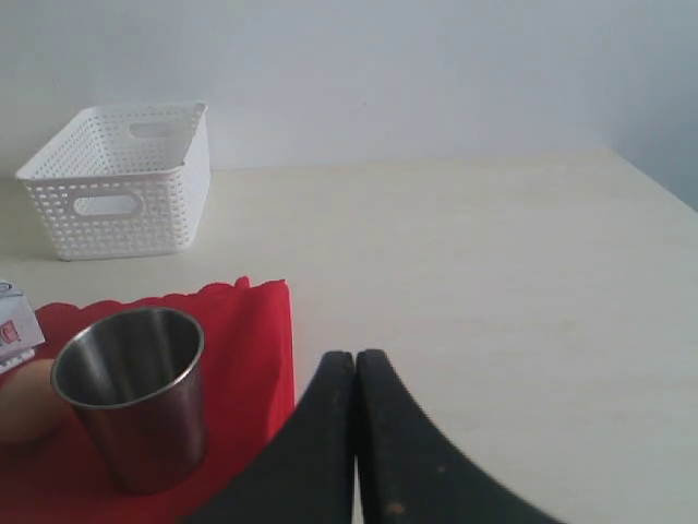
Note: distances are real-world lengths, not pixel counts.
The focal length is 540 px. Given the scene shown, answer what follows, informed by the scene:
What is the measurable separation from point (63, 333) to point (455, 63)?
50.2 centimetres

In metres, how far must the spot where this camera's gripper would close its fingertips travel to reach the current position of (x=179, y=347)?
0.230

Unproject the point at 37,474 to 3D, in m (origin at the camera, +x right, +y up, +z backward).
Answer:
(-0.182, -0.138, -0.319)

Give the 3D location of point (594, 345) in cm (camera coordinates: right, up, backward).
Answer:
(18.6, -7.9, -40.6)

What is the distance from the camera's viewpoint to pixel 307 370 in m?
0.391

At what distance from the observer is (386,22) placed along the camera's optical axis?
2.011 feet

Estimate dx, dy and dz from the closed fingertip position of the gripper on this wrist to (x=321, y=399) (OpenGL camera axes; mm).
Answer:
(-6, 6, 27)

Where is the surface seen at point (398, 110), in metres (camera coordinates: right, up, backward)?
(0.065, 0.163, -0.674)

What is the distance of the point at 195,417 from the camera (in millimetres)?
299

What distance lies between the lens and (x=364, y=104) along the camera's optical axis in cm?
66.6

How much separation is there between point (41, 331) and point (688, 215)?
24.54 inches

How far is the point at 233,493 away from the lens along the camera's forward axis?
0.067 m

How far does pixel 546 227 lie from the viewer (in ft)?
1.827

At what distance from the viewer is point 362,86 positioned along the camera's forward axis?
2.144ft

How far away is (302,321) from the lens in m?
0.437

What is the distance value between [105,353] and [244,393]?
3.46 inches

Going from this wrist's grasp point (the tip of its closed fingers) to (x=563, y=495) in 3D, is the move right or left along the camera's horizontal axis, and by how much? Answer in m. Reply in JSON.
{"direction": "right", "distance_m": 0.120}

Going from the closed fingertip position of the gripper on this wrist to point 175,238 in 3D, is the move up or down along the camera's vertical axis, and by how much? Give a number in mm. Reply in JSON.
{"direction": "up", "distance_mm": 36}

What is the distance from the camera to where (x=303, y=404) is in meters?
0.092

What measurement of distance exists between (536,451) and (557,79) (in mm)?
488

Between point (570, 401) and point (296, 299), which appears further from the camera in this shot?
point (296, 299)

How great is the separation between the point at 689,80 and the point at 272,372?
63.9 centimetres

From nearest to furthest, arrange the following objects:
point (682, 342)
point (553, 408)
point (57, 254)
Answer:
point (553, 408) < point (682, 342) < point (57, 254)

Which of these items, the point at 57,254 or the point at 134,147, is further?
the point at 134,147

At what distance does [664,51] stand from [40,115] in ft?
2.471

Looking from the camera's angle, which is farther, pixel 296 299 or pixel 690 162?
pixel 690 162

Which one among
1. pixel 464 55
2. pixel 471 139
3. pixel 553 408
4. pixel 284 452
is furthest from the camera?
pixel 471 139
